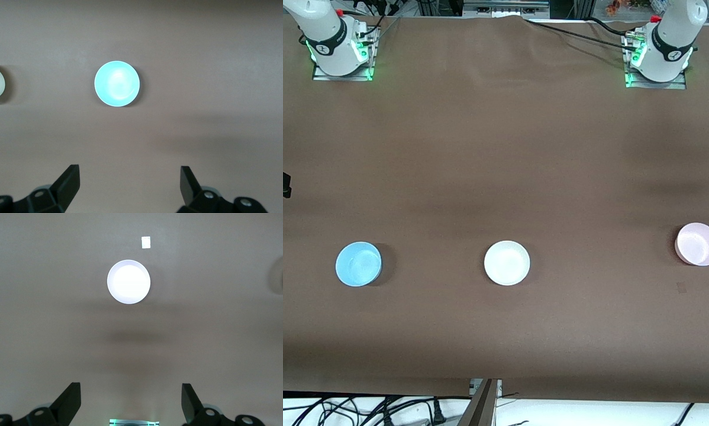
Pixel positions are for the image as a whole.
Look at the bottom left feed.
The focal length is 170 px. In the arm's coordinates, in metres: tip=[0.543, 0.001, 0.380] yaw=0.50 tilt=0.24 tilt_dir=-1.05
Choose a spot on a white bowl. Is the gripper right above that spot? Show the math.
White bowl: pixel (128, 281)
Spot straight below the gripper: (138, 301)
Offset right in the picture ≈ -0.028 m
Offset up in the picture ≈ 0.062 m
Picture right, in the arm's axes = (cos(yaw), sin(yaw)) = (cos(0.50), sin(0.50)) = (0.878, 0.479)
Picture up, in the arm's axes = (-sin(yaw), cos(yaw)) = (-0.479, 0.878)
Move = offset right × picture right + offset up × picture up = -0.028 × (0.878, 0.479) + 0.062 × (-0.479, 0.878) = (-0.054, 0.041) m
New position = tip + move = (0.543, 0.001) + (-0.054, 0.041) = (0.489, 0.042) m
Distance to move = √((-0.054)² + 0.041²) = 0.068 m
Lined up (within 0.02 m)? 0.068 ≥ 0.02, so no
